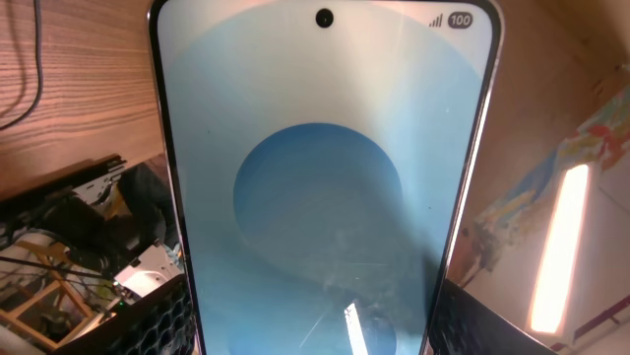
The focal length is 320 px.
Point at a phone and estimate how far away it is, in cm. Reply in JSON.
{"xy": [322, 93], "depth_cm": 6.7}
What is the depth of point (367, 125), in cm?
6.9
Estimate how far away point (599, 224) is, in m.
2.031
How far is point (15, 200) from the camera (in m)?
0.416
